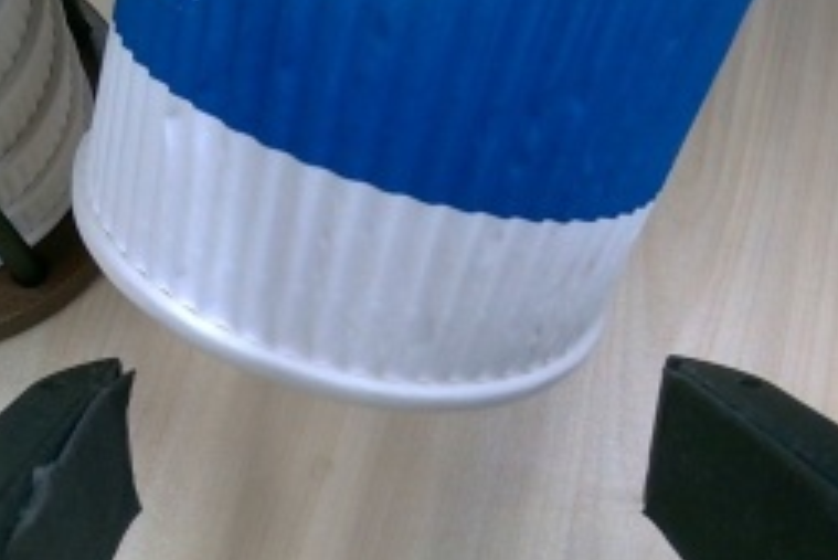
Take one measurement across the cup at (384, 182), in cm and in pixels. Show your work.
Real size ≈ 6.8 cm
Edge pixels: (74, 182), (664, 182)
Size in pixels = 664 − 74 = 590 px
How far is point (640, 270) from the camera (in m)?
0.201
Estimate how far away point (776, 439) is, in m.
0.066
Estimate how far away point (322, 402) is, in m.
0.181
